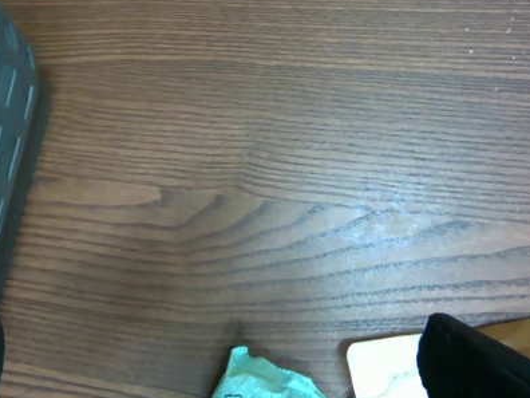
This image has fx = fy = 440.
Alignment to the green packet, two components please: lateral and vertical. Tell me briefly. Go 3.1 cm to the right and 13.3 cm down.
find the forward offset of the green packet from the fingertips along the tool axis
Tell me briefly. That'd be 8.8 cm.
